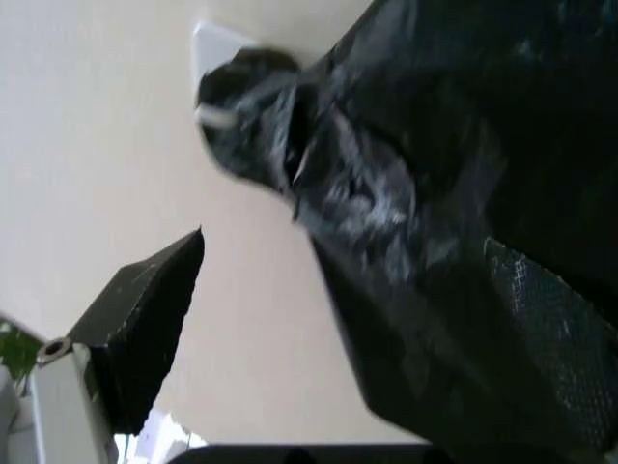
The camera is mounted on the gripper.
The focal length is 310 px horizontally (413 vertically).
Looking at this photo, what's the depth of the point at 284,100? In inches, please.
Around 5.6 inches.
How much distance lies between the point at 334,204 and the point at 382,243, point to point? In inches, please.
They're about 1.0 inches apart.
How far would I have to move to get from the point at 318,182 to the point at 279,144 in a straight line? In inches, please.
Approximately 0.9 inches.
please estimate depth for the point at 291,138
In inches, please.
5.6 inches.
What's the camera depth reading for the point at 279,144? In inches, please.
I'd estimate 5.8 inches.
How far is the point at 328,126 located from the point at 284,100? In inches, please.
That's roughly 0.9 inches.
